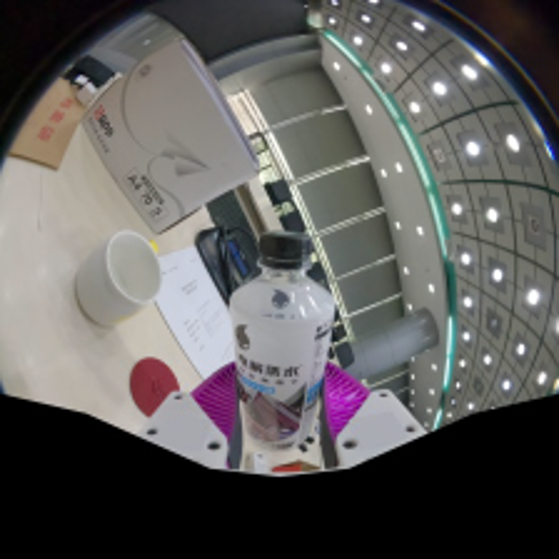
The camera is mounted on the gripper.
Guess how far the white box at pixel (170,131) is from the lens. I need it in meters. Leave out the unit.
0.23

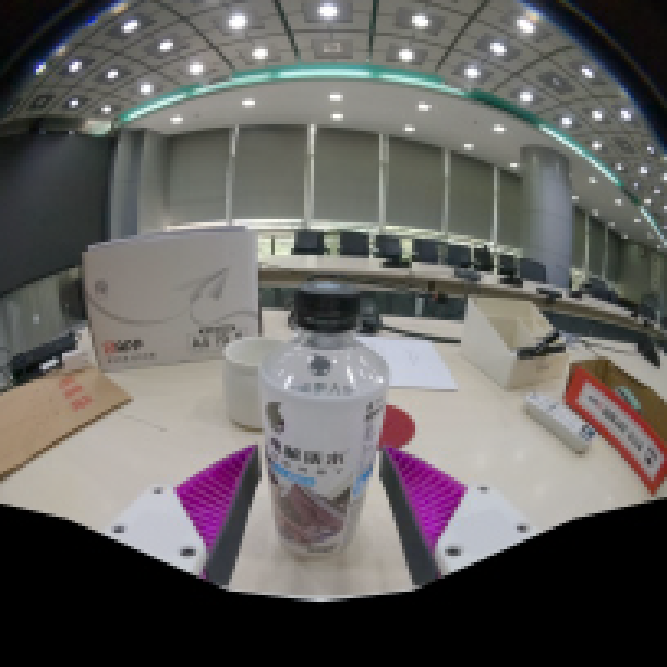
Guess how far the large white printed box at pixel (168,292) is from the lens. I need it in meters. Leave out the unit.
0.40

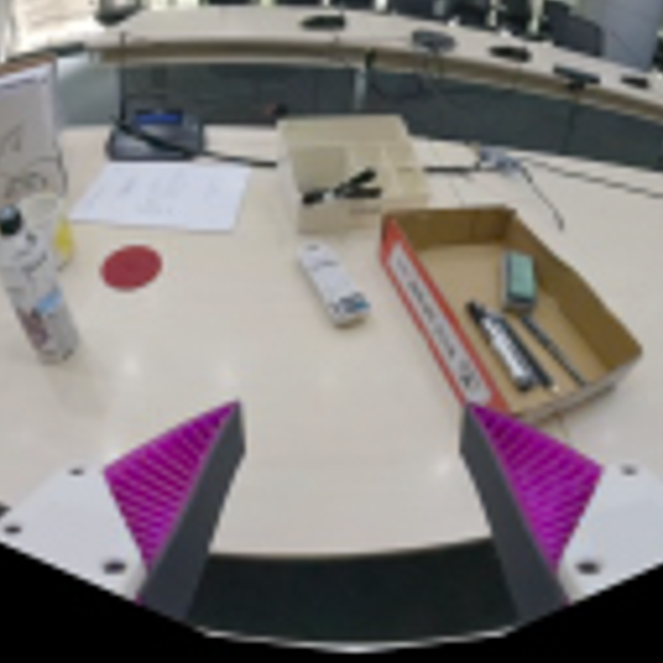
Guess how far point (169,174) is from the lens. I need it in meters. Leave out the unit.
0.77

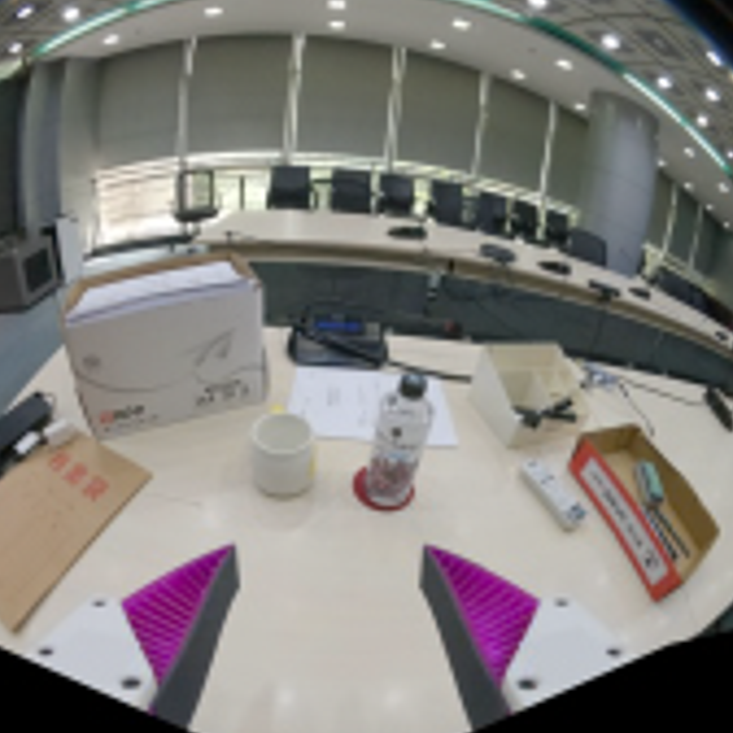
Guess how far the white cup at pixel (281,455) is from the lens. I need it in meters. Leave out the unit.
0.45

